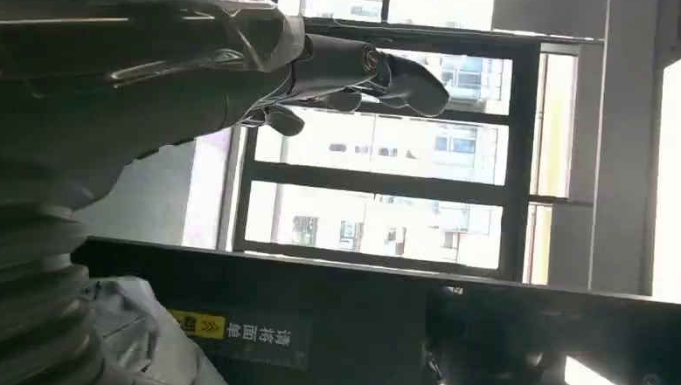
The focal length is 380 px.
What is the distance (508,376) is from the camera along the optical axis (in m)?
0.309

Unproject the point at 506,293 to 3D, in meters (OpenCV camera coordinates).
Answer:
(0.146, 0.089, 0.322)

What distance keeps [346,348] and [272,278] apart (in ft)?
0.298

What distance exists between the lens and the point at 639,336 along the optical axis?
0.302 meters

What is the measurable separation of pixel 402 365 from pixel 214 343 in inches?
6.64

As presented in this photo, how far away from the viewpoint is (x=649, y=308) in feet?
1.008

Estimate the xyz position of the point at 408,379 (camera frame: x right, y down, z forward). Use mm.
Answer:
(59, 162, 317)

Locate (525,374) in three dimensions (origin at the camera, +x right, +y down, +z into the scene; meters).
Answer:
(0.158, 0.155, 0.308)

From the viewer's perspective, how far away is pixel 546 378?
306 mm

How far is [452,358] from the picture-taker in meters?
0.315

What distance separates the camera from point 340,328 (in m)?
0.328

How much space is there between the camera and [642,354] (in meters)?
0.299

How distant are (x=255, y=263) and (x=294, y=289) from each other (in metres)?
0.043

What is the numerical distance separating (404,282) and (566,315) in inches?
5.65

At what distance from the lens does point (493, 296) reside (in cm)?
32.2

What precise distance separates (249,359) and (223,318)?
43 millimetres

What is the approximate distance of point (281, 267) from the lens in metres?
0.341

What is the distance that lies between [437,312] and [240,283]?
0.178 m
